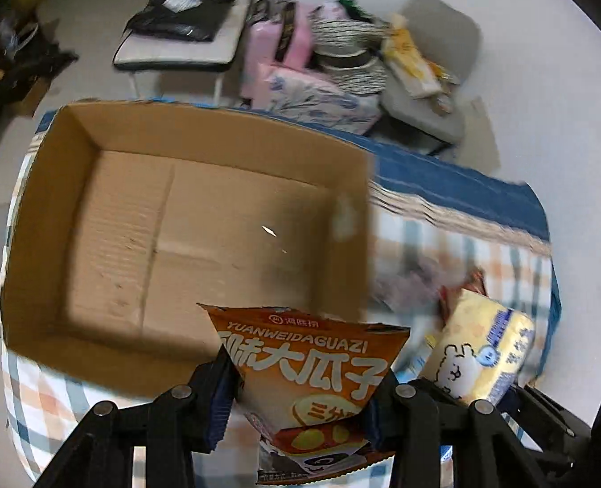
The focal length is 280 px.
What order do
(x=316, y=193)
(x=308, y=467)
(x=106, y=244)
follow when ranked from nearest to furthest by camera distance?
(x=308, y=467), (x=106, y=244), (x=316, y=193)

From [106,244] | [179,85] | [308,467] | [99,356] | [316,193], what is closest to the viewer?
[308,467]

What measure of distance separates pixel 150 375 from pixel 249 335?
0.20 metres

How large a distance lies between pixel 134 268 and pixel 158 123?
162 millimetres

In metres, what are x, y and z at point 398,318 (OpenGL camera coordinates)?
(0.139, -0.104, -0.360)

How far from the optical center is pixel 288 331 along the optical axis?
8.8 cm

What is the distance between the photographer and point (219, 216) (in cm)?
30.9

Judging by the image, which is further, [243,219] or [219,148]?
[243,219]

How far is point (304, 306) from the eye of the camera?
32.1 cm

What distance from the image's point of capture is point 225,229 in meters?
0.31

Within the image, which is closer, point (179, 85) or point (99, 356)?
point (99, 356)

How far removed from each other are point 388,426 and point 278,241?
10.76 inches

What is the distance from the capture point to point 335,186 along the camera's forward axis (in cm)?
34.3

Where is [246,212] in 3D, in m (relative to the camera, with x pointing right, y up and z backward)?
(-0.063, 0.037, -0.319)

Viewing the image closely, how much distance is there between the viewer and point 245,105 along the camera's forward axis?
1.10 meters

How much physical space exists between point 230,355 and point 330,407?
38 mm

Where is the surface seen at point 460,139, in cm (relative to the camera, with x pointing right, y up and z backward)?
(67.0, 45.1, -95.2)

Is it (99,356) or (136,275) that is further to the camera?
(136,275)

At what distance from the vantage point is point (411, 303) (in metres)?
0.33

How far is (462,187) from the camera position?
1.462ft

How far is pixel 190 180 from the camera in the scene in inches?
11.99

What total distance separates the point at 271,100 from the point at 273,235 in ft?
2.66

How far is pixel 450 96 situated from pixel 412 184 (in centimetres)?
92.9
